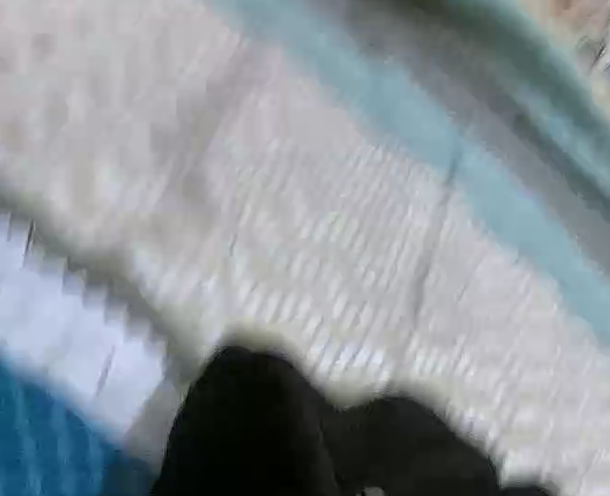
the point at 526,190 z distance from camera: 560 millimeters.
the point at 159,306 depth: 261 millimeters.
depth to the point at 499,84: 629 millimeters.
closer to viewer the point at 274,57 vs the point at 82,267: The point at 82,267.
estimated depth of the point at 78,475: 198 millimeters.
